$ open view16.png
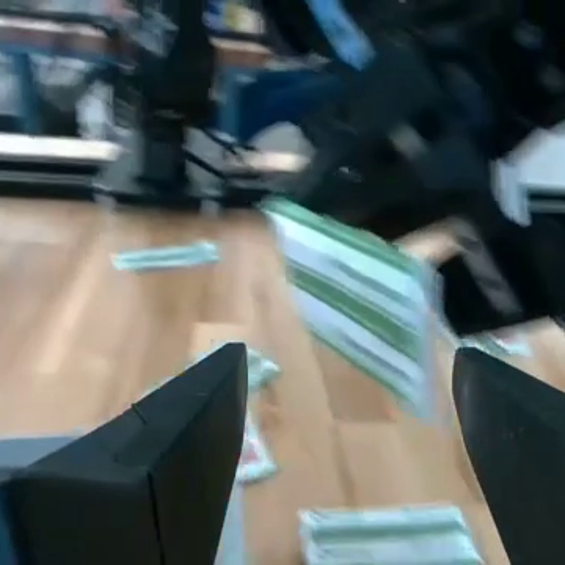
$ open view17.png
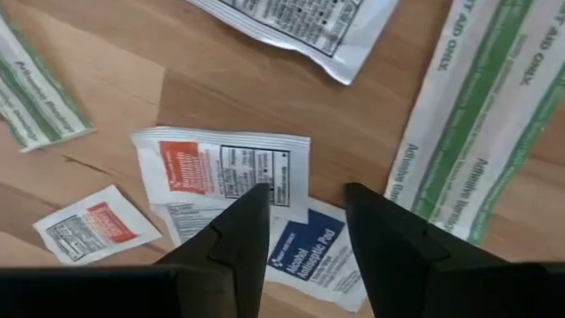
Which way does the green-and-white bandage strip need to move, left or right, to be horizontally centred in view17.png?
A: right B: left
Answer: B
